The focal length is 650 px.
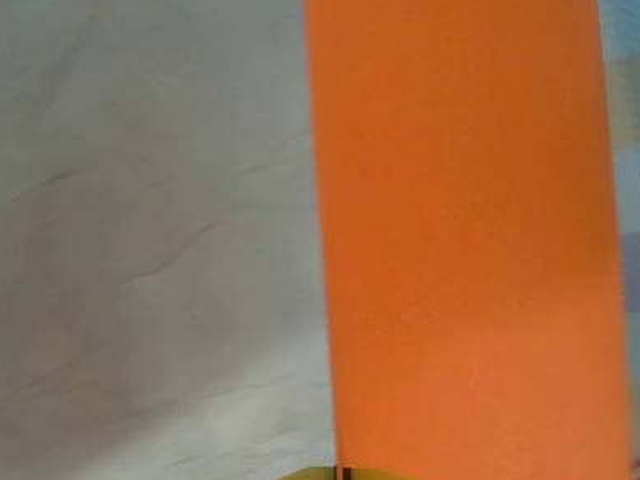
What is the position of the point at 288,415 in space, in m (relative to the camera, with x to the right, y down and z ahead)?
(-0.014, 0.082, 0.300)

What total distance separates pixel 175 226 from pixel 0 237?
0.071 m

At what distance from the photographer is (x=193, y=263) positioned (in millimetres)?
271

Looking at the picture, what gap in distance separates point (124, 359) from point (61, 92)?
0.327 feet

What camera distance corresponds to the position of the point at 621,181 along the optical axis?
647 millimetres

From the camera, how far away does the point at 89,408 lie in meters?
0.226

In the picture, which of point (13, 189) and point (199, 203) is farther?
point (199, 203)

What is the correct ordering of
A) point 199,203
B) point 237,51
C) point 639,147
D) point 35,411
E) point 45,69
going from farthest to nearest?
point 639,147 > point 237,51 > point 199,203 > point 45,69 > point 35,411

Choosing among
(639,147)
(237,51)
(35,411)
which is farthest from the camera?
(639,147)

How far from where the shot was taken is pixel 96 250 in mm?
238

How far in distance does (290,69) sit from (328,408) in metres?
0.175

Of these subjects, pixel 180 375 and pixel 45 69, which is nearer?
pixel 45 69

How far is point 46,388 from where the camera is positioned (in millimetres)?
215

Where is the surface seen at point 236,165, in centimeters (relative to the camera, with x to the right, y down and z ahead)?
(-3.8, -3.4, 29.9)

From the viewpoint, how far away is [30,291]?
21.7 cm

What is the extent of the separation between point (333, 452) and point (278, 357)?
0.061 metres

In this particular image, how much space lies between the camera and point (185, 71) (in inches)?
11.21

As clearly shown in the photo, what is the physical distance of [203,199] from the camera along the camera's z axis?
28.1 centimetres

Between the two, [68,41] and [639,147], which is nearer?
[68,41]

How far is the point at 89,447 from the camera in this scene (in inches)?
8.81

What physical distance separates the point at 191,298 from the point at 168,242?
0.025 meters

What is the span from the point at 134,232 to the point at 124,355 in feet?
0.155

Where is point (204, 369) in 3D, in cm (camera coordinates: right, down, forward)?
(-4.7, 5.3, 26.7)
